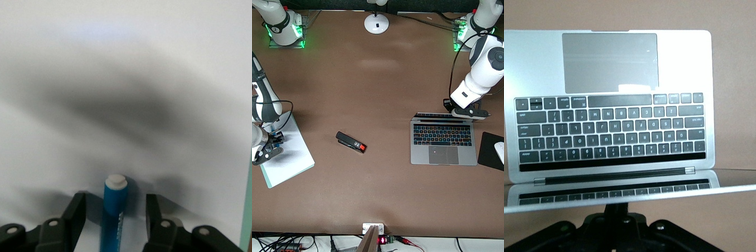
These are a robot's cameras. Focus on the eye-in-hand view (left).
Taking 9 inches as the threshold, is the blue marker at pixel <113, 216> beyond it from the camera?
nope
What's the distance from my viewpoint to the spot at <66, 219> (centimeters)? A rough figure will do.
Somewhere near 12 centimeters.
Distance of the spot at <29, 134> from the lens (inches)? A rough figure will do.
It's about 6 inches away.
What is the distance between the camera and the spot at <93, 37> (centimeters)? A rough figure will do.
About 13 centimeters from the camera.
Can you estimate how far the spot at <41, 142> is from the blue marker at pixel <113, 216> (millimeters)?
71 millimeters or so.
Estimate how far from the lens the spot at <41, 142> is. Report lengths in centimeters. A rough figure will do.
I'd estimate 15 centimeters.
